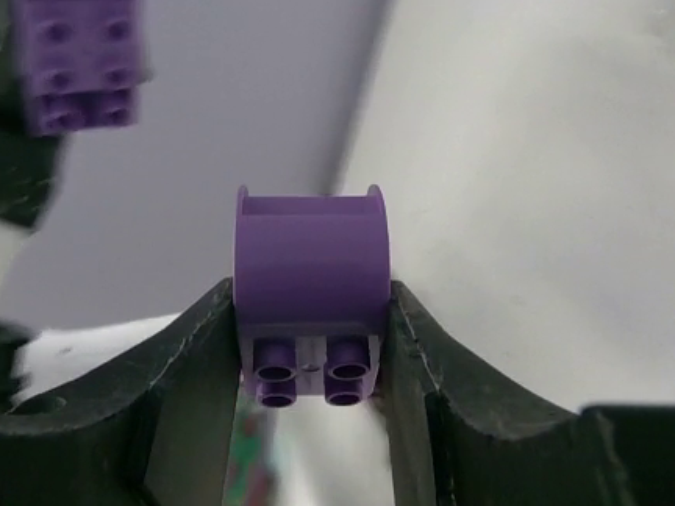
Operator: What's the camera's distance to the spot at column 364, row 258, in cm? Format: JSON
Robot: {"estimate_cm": 12.9}
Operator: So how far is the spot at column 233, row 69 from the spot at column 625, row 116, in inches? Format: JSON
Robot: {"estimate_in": 19.4}
